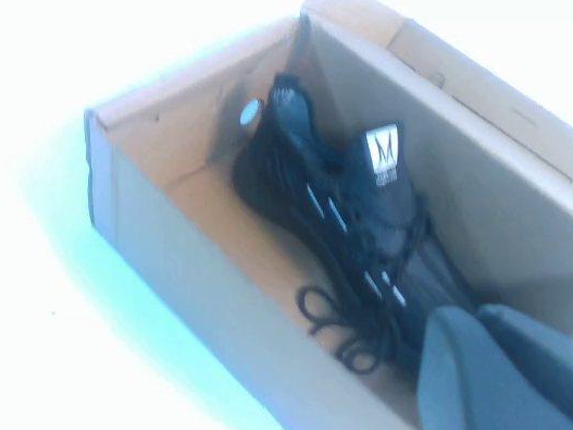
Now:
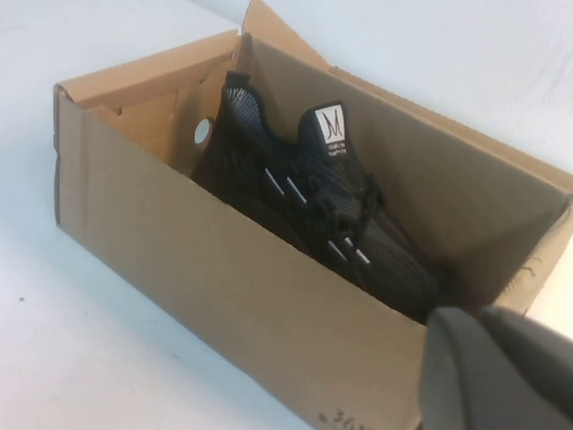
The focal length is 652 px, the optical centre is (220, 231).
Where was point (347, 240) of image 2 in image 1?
[384, 274]
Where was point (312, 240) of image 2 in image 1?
[349, 268]
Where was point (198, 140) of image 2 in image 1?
[244, 121]
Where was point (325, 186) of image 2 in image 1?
[368, 215]
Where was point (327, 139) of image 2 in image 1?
[376, 166]
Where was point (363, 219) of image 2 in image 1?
[405, 252]
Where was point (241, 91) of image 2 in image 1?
[291, 93]
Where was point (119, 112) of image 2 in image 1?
[156, 120]
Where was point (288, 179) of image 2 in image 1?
[330, 200]
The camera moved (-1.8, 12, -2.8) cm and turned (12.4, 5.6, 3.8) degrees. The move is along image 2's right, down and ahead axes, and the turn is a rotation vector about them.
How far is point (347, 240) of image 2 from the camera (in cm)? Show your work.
Match in image 1: (384, 274)
Lens distortion: small
Corrected for the turn = (384, 274) rotated by (-12.4, -5.6, -3.8) degrees = (329, 408)
Parallax in y = 408 − 240 = 168 px
Pixels from centre = 408 − 231 = 177 px
Depth = (focal length × move down − pixels from centre × move ahead) ÷ parallax = (652 × 12 − 177 × (-2.8)) ÷ 168 = (7824 − (-495.6)) ÷ 168 = 8319.6 ÷ 168 = 49.5 cm
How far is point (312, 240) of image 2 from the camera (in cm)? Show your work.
Match in image 1: (349, 268)
Lens distortion: small
Corrected for the turn = (349, 268) rotated by (-12.4, -5.6, -3.8) degrees = (294, 405)
Parallax in y = 405 − 240 = 165 px
Pixels from centre = 405 − 231 = 174 px
Depth = (focal length × move down − pixels from centre × move ahead) ÷ parallax = (652 × 12 − 174 × (-2.8)) ÷ 165 = (7824 − (-487.2)) ÷ 165 = 8311.2 ÷ 165 = 50.4 cm
